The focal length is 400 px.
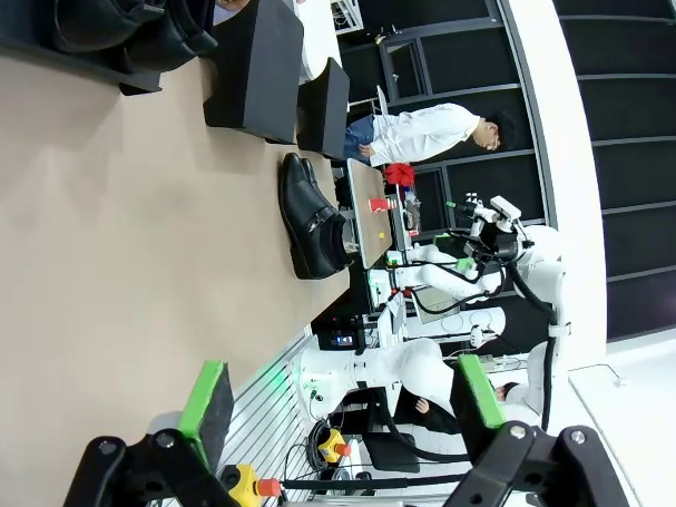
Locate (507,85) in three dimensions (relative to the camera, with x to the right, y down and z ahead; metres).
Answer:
(1.949, -1.949, 4.114)

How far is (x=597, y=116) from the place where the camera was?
3604 millimetres

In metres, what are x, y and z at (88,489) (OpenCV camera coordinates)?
(-0.061, 0.058, 0.073)

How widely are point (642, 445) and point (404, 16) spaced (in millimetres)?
5206

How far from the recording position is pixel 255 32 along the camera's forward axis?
1.762ft

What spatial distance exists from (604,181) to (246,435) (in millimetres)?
4422

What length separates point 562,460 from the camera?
0.292ft

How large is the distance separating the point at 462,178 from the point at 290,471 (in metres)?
4.138

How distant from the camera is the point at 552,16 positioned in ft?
11.694

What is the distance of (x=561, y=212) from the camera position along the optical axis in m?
3.883

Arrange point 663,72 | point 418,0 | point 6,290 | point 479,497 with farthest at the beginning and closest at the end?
1. point 418,0
2. point 663,72
3. point 6,290
4. point 479,497

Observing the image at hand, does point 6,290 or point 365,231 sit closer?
point 6,290

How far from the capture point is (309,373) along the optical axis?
107.2 cm

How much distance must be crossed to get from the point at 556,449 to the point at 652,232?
194.60 inches

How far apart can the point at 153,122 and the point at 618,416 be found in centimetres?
401.9

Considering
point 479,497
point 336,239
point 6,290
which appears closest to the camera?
point 479,497

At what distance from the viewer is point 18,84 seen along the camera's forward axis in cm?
24.7

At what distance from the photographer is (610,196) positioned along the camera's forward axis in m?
3.706

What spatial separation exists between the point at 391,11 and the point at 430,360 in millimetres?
4759

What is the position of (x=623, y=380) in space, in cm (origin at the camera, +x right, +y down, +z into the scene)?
(294.9, 131.5, 330.2)

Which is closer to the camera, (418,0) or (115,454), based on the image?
(115,454)

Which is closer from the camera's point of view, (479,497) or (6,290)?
(479,497)

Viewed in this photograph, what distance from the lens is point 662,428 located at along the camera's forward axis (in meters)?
2.404
